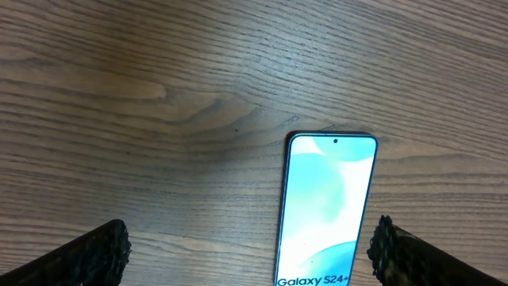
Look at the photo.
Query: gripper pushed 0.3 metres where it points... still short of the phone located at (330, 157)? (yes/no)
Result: no
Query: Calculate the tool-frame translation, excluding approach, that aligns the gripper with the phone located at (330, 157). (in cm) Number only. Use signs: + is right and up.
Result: (+6.1, -2.9)
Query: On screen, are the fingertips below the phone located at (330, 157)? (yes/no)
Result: yes
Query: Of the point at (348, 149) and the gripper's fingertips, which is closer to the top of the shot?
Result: the point at (348, 149)
